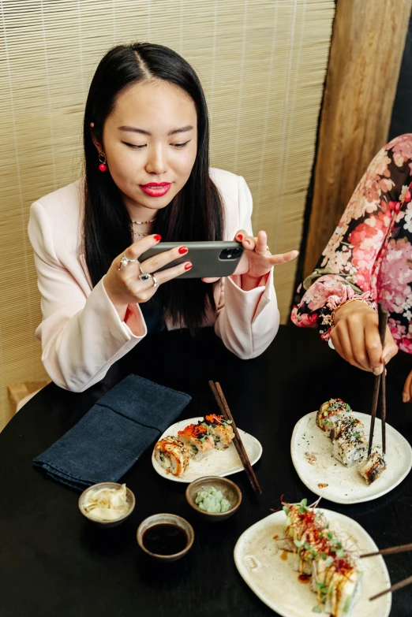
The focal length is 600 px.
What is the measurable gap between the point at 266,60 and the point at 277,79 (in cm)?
11

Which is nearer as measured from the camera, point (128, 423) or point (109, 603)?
point (109, 603)

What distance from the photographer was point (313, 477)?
1.38 metres

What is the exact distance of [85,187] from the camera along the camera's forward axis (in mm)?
1949

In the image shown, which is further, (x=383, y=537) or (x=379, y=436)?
(x=379, y=436)

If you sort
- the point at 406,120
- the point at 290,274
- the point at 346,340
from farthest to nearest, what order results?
1. the point at 290,274
2. the point at 406,120
3. the point at 346,340

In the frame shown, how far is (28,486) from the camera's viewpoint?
1.36 metres

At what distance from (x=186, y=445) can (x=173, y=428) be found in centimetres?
9

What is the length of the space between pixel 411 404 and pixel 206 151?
0.98 m

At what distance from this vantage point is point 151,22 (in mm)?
2338

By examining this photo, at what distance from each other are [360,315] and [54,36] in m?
1.49

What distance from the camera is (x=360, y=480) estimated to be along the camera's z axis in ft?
4.53

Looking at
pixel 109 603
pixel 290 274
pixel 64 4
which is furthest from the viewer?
pixel 290 274

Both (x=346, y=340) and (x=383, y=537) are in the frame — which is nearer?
(x=383, y=537)

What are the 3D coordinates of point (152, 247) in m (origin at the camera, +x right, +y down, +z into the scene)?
(-0.13, -0.14, 1.43)

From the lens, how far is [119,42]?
2314 mm

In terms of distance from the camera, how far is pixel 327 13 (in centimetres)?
263

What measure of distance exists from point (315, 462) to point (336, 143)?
5.91 ft

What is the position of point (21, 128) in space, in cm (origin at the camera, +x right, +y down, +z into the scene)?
(-69, -68, 227)

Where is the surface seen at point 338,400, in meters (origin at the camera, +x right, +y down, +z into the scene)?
(0.35, 0.24, 1.58)

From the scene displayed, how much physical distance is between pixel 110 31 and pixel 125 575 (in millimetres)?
1939

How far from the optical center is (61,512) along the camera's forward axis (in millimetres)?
1293

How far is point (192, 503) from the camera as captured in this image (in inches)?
48.8
